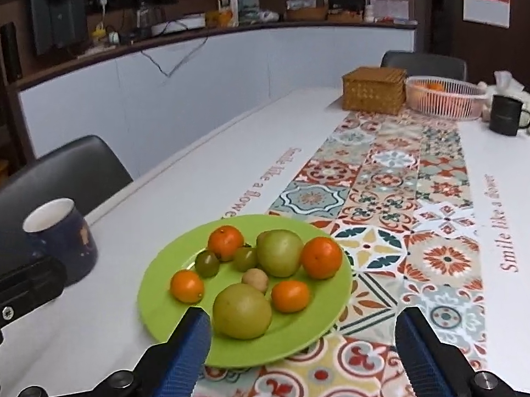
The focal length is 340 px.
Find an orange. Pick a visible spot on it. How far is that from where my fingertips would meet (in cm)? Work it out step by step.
Where the fingertips would meet: at (306, 313), depth ≈ 12.9 cm
Orange: at (321, 255), depth ≈ 32.4 cm
Forward = object depth - fingertip depth = 32.4 - 12.9 = 19.5 cm
Right of the fingertips ≈ 1.6 cm
Down from the fingertips ≈ -0.3 cm
Distance = sqrt(forward^2 + right^2 + down^2) = sqrt(19.5^2 + 1.6^2 + (-0.3)^2) = 19.6 cm
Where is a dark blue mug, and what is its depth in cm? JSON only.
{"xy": [58, 232], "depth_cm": 32.1}
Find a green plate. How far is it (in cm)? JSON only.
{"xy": [293, 331], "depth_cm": 28.4}
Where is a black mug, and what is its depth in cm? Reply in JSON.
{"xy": [507, 108], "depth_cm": 72.1}
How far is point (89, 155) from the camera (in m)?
0.55
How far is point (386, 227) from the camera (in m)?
0.43
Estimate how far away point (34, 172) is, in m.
0.46
